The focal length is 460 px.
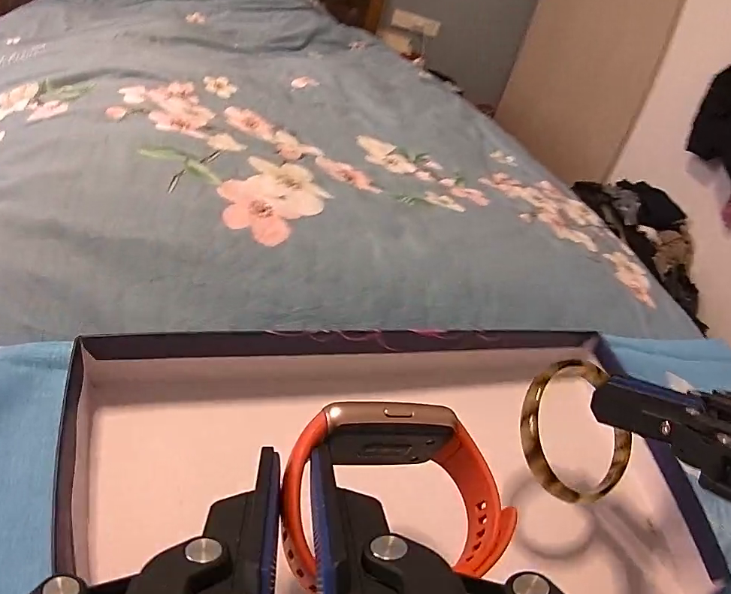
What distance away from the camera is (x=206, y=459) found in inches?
6.69

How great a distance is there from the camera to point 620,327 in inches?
21.89

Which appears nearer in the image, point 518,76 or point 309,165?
point 309,165

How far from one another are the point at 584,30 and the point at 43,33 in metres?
2.207

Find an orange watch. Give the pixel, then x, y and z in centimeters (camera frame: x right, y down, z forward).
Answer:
[467,466], at (3.1, 4.9, 12.7)

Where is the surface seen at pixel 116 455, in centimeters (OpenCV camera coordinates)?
(-9.8, 6.2, 15.6)

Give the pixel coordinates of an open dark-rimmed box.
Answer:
(152, 451)

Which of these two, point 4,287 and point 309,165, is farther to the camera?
point 309,165

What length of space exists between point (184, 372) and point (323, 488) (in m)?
0.118

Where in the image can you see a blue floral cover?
(174, 218)

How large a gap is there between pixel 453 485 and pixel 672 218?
1.670 m

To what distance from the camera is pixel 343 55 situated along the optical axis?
1.338m

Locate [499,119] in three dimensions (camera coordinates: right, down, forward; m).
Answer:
(0.798, -1.031, 2.474)

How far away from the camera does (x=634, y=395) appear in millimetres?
163

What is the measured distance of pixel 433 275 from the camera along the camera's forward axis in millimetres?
449

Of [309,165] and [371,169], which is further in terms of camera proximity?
[371,169]

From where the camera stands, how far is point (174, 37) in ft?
3.031

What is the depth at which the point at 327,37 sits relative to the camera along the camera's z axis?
4.746 ft

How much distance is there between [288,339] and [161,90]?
1.781 ft

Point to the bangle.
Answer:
[535, 436]

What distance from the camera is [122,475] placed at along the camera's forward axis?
0.151 m
